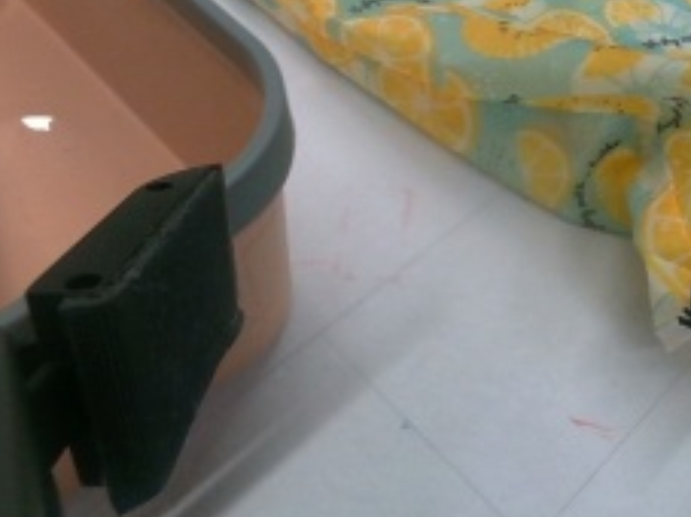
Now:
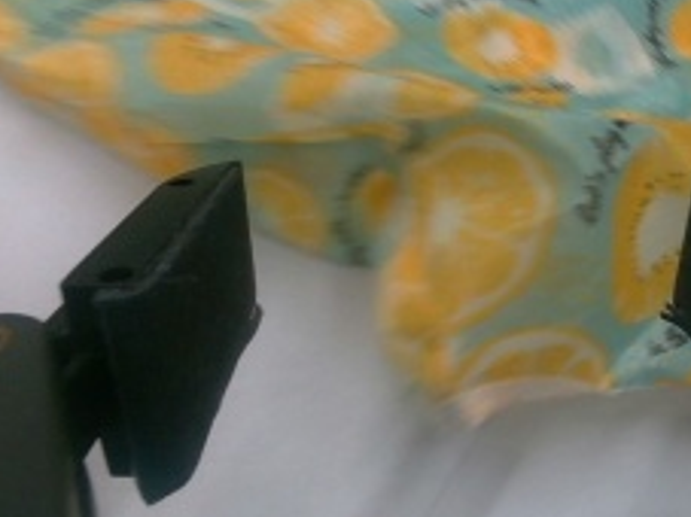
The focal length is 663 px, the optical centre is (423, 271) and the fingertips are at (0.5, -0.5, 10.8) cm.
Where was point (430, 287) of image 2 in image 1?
[689, 221]
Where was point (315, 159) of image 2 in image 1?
[579, 127]
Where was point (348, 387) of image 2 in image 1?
[574, 315]
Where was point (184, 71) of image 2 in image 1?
[495, 40]
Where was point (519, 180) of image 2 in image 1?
out of view
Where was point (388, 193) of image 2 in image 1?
[629, 164]
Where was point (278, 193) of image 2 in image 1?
[540, 151]
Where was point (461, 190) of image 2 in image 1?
out of view
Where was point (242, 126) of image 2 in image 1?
[540, 87]
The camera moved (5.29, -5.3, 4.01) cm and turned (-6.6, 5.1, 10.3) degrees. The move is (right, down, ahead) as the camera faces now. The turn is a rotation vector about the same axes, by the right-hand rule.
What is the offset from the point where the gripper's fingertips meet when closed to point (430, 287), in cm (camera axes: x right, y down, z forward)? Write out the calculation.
Match in image 1: (689, 221)
Lens distortion: small
Corrected for the turn = (689, 221) rotated by (6.6, -5.1, -10.3) degrees = (608, 105)
Parallax in y = 105 - 287 = -182 px
Pixels from centre = 105 - 271 = -166 px
Depth = (focal length × move down - pixels from centre × move ahead) / parallax = (663 × (-5.3) - (-166) × 4.01) / (-182) = (-3513.9 - (-665.66)) / (-182) = -2848.24 / (-182) = 15.6 cm
Right of the camera = (x - centre x) × depth / focal length = (430 - 423) × 15.6 / 663 = 0.2 cm
Down from the camera = (y - centre y) × depth / focal length = (287 - 271) × 15.6 / 663 = 0.4 cm
From the fingertips = (right, down, depth) - fingertips = (0.2, 0.4, 15.6) - (0.5, -0.5, 10.8) = (-0.3, 0.9, 4.8) cm
Between the fingers? no
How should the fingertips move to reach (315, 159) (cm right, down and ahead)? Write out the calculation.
Match in image 1: (579, 127)
Lens distortion: small
Corrected for the turn = (579, 127) rotated by (6.6, -5.1, -10.3) degrees = (487, 27)
Parallax in x = 487 - 315 = 172 px
Pixels from centre = 487 - 423 = 64 px
Depth = (focal length × move right - pixels from centre × move ahead) / parallax = (663 × 5.29 - 64 × 4.01) / 172 = (3507.27 - 256.64) / 172 = 3250.63 / 172 = 18.9 cm
Right of the camera = (x - centre x) × depth / focal length = (315 - 423) × 18.9 / 663 = -3.1 cm
Down from the camera = (y - centre y) × depth / focal length = (159 - 271) × 18.9 / 663 = -3.2 cm
From the fingertips = (right, down, depth) - fingertips = (-3.1, -3.2, 18.9) - (0.5, -0.5, 10.8) = (-3.6, -2.7, 8.1) cm
Between the fingers? no
